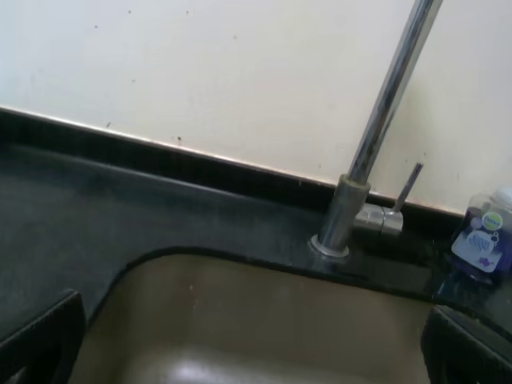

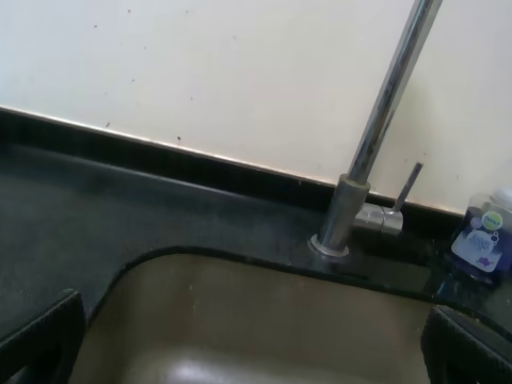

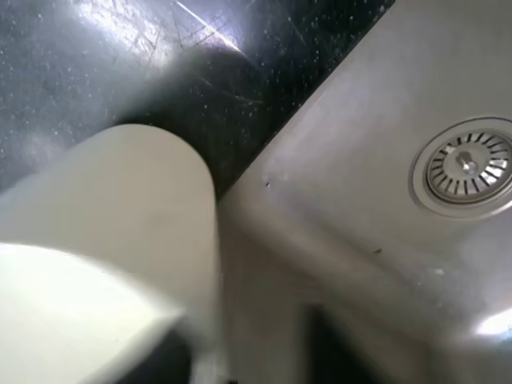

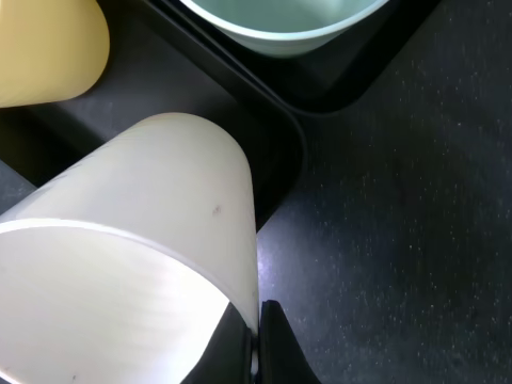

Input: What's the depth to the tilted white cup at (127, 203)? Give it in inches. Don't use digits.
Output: three inches
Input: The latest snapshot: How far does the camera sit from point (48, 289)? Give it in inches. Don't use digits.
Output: four inches
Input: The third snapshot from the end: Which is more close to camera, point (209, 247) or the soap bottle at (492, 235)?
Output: point (209, 247)
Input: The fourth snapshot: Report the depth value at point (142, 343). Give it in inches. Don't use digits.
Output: five inches
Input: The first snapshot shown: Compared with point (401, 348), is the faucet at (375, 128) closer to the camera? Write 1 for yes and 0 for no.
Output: 0
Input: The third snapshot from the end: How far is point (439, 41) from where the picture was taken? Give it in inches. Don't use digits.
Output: seventeen inches
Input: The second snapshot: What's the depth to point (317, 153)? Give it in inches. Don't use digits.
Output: twenty inches
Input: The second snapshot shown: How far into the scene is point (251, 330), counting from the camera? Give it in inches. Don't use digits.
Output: twelve inches
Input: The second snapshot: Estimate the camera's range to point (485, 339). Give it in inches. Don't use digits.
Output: three inches
